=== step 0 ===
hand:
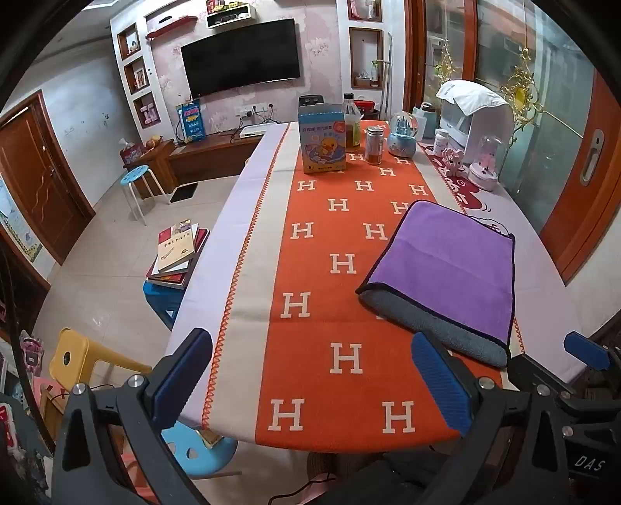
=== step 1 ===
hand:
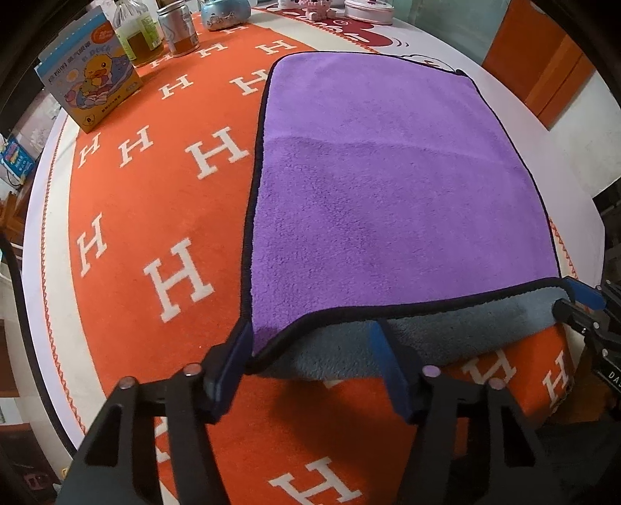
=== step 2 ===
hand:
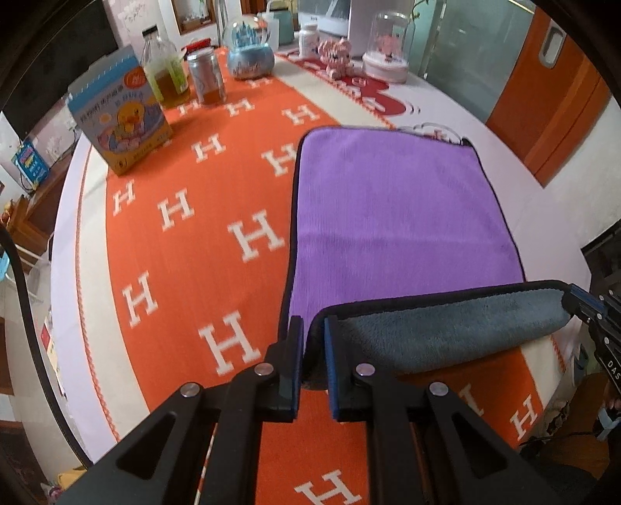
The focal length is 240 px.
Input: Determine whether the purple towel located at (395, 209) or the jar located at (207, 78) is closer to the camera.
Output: The purple towel.
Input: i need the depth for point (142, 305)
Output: 8.2 in.
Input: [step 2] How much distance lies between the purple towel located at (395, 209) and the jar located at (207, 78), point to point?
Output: 14.5 in.
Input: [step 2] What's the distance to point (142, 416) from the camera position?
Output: 6.4 in.
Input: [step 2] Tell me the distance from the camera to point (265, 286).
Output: 8.6 in.
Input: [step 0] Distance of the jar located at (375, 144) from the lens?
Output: 24.0 in.
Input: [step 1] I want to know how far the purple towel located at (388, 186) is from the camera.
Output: 6.1 in.
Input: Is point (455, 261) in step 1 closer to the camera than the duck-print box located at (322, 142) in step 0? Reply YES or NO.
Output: YES.
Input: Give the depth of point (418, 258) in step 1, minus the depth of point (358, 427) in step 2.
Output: -1.0 in.
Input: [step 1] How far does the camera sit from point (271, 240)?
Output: 5.7 in.
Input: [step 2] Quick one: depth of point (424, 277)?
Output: 8.4 in.
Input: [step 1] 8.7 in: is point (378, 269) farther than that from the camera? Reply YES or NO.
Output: NO.
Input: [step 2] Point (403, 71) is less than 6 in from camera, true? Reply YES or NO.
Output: NO.
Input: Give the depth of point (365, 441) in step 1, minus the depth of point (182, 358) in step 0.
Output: 1.3 in.
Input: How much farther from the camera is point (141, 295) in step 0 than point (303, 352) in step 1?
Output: 48.5 in.
